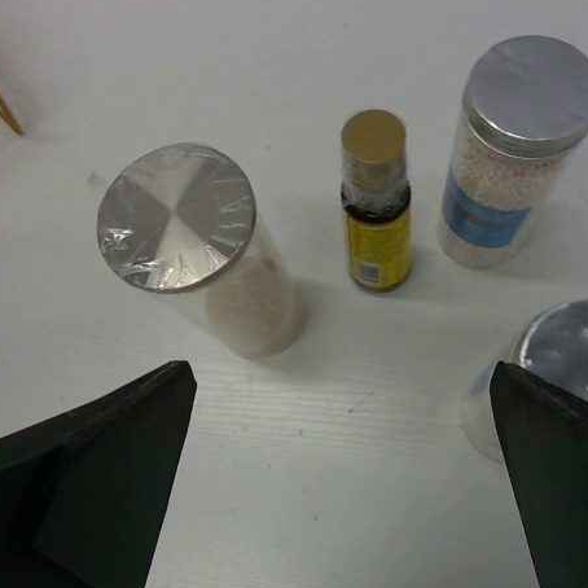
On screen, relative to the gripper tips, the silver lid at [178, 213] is higher.
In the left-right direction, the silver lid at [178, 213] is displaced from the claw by 6.7 centimetres left.
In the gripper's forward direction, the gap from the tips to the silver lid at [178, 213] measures 8.3 centimetres.
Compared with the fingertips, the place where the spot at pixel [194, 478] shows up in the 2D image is lower.
